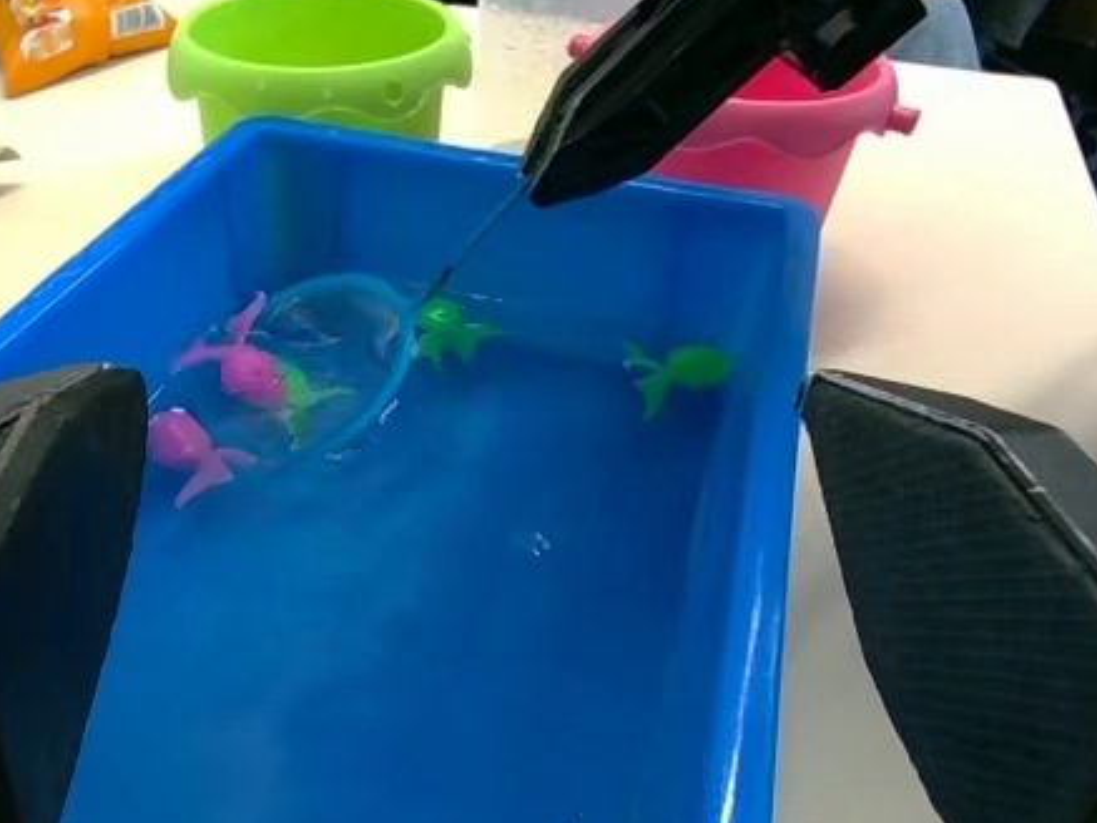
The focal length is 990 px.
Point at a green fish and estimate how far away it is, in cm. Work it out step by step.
Location: (691, 365)
Edges: (637, 383), (715, 349)
Apparent size = √((715 − 637)² + (383 − 349)²) = 85 px
Real size ≈ 2.7 cm
Distance = focal length × real size ÷ apparent size = 990 × 2.7 ÷ 85 = 31.4 cm
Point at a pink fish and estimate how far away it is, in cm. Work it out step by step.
Location: (179, 445)
Edges: (177, 410), (217, 483)
Apparent size = √((217 − 177)² + (483 − 410)²) = 83 px
Real size ≈ 2.4 cm
Distance = focal length × real size ÷ apparent size = 990 × 2.4 ÷ 83 = 28.6 cm
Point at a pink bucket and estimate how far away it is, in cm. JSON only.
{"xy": [781, 136], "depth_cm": 31.7}
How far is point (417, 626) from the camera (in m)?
0.254
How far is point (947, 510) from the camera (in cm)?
7.4
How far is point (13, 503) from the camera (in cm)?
6.4
